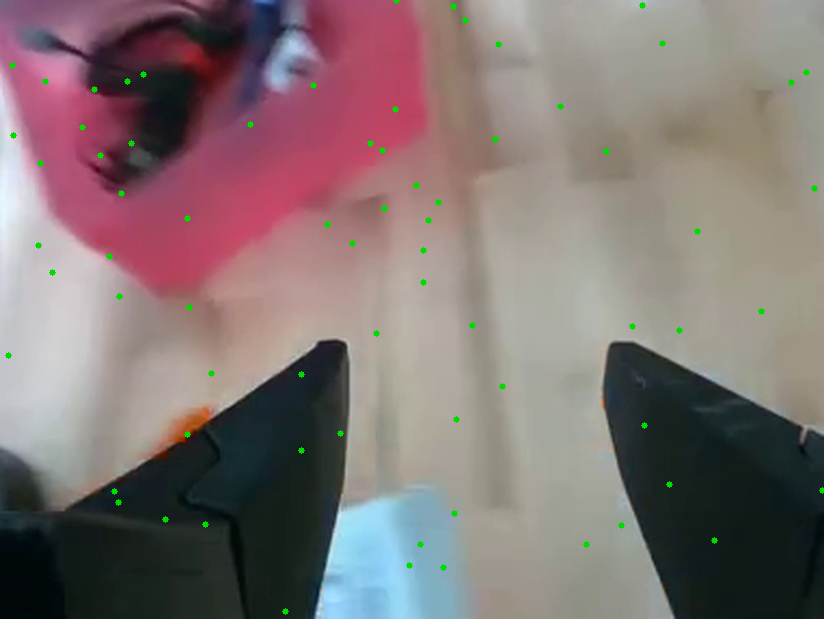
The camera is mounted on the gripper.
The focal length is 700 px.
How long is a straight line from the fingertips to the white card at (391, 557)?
163 millimetres
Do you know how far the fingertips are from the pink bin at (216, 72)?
368 millimetres
